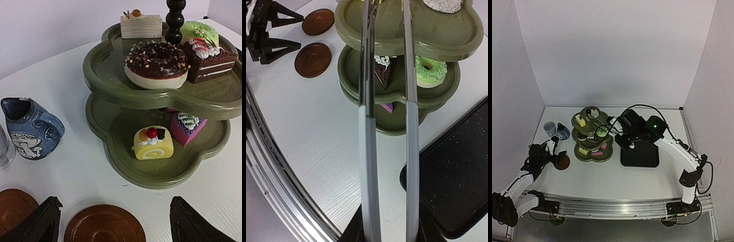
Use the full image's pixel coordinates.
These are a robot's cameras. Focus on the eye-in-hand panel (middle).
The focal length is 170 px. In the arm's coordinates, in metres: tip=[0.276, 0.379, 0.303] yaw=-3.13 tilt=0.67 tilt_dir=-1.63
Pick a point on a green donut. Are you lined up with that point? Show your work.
Green donut: pixel (431, 70)
Spot straight below the gripper: (385, 170)
Gap right in the picture: about 0.071 m
Gap up in the picture: about 0.161 m
Picture right, in the arm's axes = (cos(yaw), sin(yaw)) = (cos(-3.13), sin(-3.13)) = (-1.000, -0.012)
Picture up, in the arm's axes = (-sin(yaw), cos(yaw)) = (0.012, -1.000)
Move = gap right * picture right + gap up * picture up = 0.071 * (-1.000, -0.012) + 0.161 * (0.012, -1.000) = (-0.069, -0.162) m
New position = tip + move = (0.276, 0.379) + (-0.069, -0.162) = (0.207, 0.217) m
Distance to move = sqrt((-0.069)^2 + (-0.162)^2) = 0.176 m
Lined up (within 0.02 m)? 0.176 >= 0.02, so no
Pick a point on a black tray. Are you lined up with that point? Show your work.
Black tray: pixel (472, 176)
Spot straight below the gripper: (385, 170)
Gap right in the picture: about 0.220 m
Gap up in the picture: about -0.030 m
Picture right, in the arm's axes = (cos(yaw), sin(yaw)) = (cos(-3.13), sin(-3.13)) = (-1.000, -0.012)
Picture up, in the arm's axes = (-sin(yaw), cos(yaw)) = (0.012, -1.000)
Move = gap right * picture right + gap up * picture up = 0.220 * (-1.000, -0.012) + (-0.030) * (0.012, -1.000) = (-0.220, 0.027) m
New position = tip + move = (0.276, 0.379) + (-0.220, 0.027) = (0.056, 0.406) m
Distance to move = sqrt((-0.220)^2 + 0.027^2) = 0.222 m
Lined up (within 0.02 m)? 0.222 >= 0.02, so no
